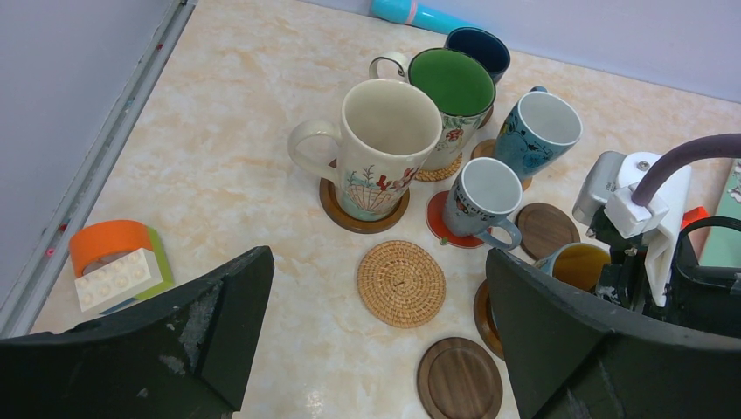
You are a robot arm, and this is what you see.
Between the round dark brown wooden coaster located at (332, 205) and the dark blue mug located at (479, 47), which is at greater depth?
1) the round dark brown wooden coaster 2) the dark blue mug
2
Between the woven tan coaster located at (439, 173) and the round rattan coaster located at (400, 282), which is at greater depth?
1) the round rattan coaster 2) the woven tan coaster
2
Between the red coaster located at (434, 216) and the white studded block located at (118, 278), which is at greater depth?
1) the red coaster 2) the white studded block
1
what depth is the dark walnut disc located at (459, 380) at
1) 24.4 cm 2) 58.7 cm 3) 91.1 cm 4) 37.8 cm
4
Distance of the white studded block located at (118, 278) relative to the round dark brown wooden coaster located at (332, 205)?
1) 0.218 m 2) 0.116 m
1
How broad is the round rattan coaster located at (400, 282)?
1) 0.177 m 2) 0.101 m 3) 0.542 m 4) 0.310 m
2
